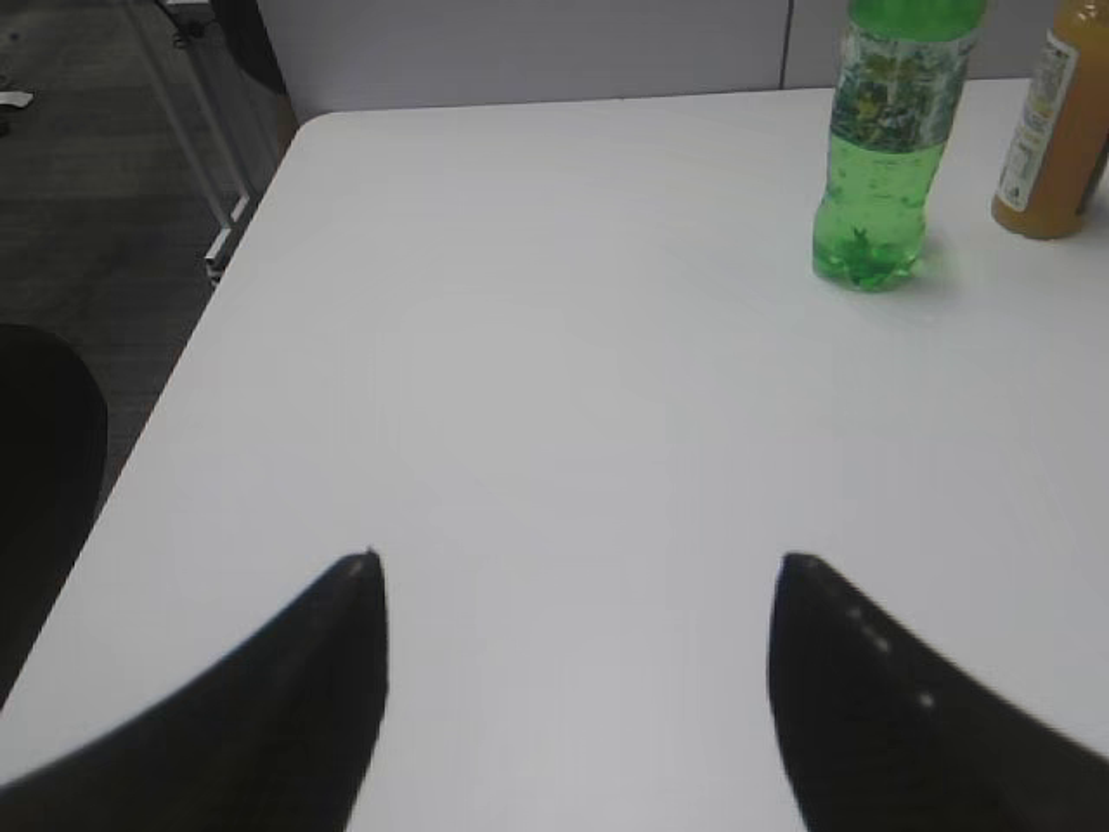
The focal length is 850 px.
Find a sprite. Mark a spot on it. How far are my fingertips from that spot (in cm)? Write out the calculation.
Where the fingertips would meet: pixel (575, 622), depth ≈ 12.0 cm
Sprite: pixel (886, 155), depth ≈ 40.4 cm
Ahead = object depth − fingertip depth = 40.4 − 12.0 = 28.4 cm
Right of the fingertips ≈ 15.2 cm
Down from the fingertips ≈ -14.4 cm
Total distance = √(ahead² + right² + down²) = √(28.4² + 15.2² + (-14.4)²) = 35.3 cm
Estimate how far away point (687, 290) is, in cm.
47.5
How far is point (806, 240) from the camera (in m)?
0.502
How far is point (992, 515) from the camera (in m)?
0.365
